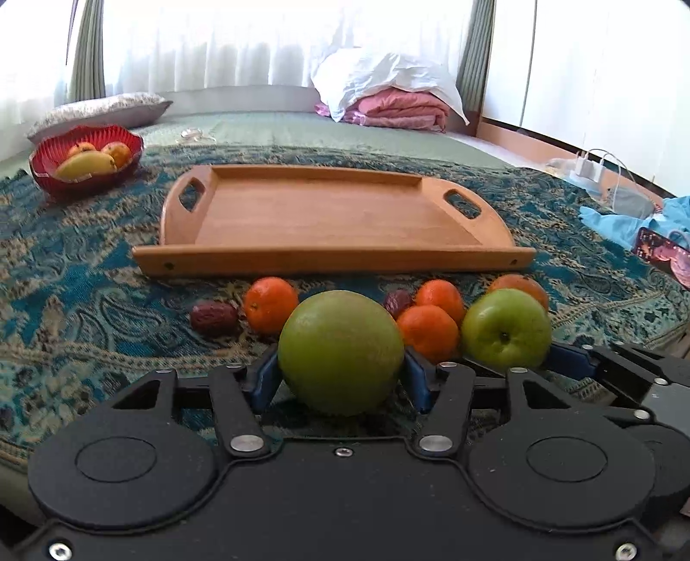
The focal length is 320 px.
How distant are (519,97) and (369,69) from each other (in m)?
0.768

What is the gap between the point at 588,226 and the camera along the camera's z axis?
1.606 feet

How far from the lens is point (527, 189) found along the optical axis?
0.669 meters

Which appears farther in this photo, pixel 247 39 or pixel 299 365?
pixel 247 39

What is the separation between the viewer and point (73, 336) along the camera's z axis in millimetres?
148

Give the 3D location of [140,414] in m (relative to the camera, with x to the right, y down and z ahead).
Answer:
(-0.050, 0.035, 0.062)

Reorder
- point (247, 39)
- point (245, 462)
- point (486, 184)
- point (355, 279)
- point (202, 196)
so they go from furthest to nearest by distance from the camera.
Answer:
point (247, 39), point (486, 184), point (202, 196), point (355, 279), point (245, 462)

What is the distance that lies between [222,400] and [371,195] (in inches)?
15.03

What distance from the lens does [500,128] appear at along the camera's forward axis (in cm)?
147.5

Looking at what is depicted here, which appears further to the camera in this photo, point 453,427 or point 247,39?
point 247,39

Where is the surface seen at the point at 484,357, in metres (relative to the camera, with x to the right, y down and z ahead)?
(0.080, 0.049, 0.166)

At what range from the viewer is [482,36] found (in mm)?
1398

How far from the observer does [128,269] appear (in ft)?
0.745

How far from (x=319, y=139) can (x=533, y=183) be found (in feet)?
2.051

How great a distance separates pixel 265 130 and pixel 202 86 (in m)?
0.837

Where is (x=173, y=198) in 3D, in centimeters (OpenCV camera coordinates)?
(-16.4, -7.1, 27.5)

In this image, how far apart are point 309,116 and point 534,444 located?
64.84 inches

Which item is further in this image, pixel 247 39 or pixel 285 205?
pixel 247 39

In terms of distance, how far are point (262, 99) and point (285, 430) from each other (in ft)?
5.813

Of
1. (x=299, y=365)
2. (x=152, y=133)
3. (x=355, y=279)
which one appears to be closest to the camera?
(x=299, y=365)

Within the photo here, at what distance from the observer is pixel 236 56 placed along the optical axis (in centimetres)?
135.5

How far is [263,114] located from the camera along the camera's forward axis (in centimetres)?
144.6

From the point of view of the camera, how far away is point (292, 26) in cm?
133.0
